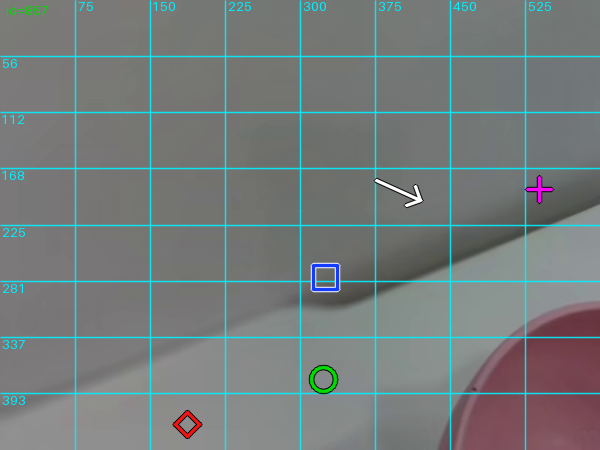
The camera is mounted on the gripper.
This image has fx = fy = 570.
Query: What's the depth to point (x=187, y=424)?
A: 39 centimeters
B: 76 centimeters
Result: A
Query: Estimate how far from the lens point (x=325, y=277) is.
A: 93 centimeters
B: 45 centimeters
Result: B
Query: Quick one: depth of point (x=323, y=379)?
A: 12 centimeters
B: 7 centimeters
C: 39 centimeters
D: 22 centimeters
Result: C
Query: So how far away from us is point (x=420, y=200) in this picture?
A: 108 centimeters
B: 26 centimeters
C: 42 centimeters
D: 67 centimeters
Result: C
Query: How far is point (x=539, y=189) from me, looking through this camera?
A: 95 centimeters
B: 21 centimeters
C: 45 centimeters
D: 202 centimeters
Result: C
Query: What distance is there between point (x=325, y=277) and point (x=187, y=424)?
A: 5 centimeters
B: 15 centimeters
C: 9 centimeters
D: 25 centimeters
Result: B
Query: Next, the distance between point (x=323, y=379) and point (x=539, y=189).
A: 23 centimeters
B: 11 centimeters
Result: A
